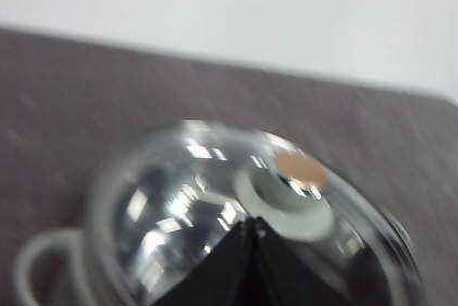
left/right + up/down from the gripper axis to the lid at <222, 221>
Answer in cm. 2.2 centimetres to the left / 12.9 centimetres down
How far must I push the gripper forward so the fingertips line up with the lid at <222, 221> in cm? 22.5 centimetres
